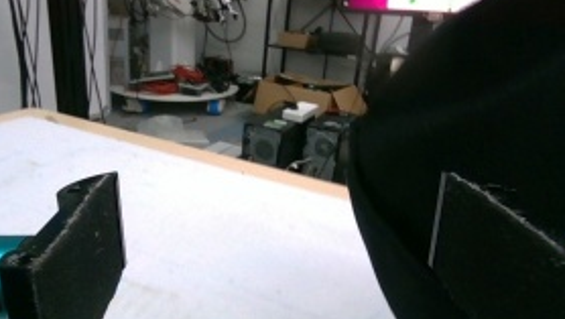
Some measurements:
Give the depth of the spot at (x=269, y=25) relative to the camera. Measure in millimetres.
3259 mm from the camera.
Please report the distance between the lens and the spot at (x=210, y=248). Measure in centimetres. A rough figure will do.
Estimated at 38 cm.
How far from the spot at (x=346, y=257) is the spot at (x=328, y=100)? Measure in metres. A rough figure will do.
Best guess: 2.33 m.
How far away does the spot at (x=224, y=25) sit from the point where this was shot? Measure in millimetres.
3517 mm from the camera.
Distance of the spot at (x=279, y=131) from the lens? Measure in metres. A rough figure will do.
That's 1.71 m.
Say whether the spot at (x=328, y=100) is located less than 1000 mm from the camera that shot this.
No.
